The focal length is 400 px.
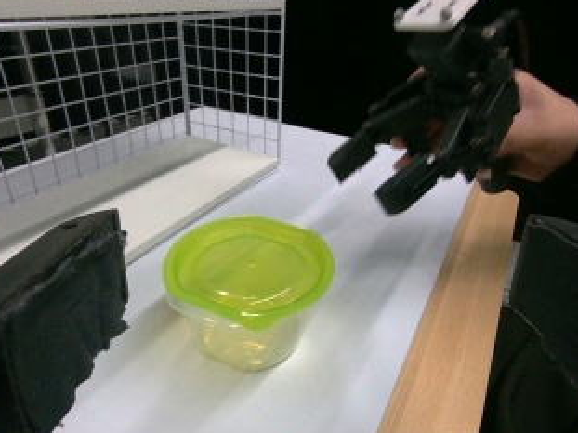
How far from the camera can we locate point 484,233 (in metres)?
0.459

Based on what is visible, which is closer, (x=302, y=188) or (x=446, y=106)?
(x=446, y=106)

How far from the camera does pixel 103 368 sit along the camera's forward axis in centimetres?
24.8

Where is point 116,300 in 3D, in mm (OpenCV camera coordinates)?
(-38, 18, 87)

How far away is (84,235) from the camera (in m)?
0.076

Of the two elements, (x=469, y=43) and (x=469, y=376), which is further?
(x=469, y=376)

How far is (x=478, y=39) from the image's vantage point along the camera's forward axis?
24.3 centimetres

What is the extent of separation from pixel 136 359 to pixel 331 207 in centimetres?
26.3

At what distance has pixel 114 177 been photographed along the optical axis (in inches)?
17.93

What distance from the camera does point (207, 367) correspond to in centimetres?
25.6

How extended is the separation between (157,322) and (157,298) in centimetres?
2.6

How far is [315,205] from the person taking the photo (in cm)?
45.4

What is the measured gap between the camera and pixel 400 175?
0.845 ft

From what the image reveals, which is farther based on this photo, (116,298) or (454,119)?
(454,119)

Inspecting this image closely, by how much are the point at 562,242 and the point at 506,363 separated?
273mm

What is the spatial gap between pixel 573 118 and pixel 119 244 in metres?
0.312

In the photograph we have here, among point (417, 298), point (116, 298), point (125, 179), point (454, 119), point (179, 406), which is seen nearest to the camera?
point (116, 298)

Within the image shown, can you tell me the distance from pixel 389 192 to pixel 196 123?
1.574 feet

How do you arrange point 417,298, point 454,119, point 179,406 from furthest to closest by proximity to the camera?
1. point 417,298
2. point 454,119
3. point 179,406

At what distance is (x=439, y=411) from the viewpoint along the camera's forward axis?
26.0 centimetres

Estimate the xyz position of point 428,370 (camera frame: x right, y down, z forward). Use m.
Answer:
(0.099, 0.110, 0.288)

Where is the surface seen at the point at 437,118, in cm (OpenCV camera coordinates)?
(11.3, -7.5, 30.7)
